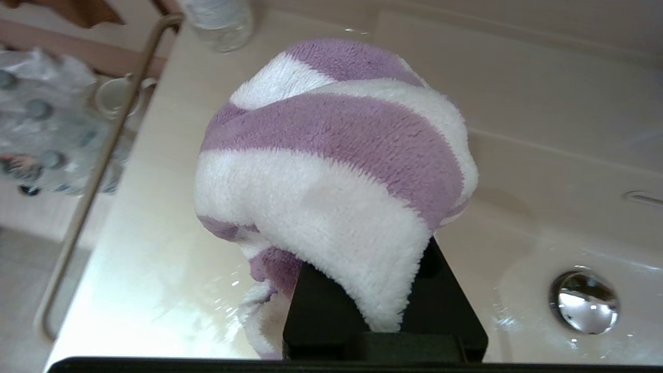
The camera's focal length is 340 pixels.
Who is nearer to the camera, point x=367, y=34 or point x=183, y=350?
Answer: point x=183, y=350
Estimate depth: point x=115, y=347. A rough figure will do.
Answer: 33 centimetres
Measure how far point x=115, y=347 and point x=183, y=350 are from each other. A rough figure will do.
Answer: 7 centimetres
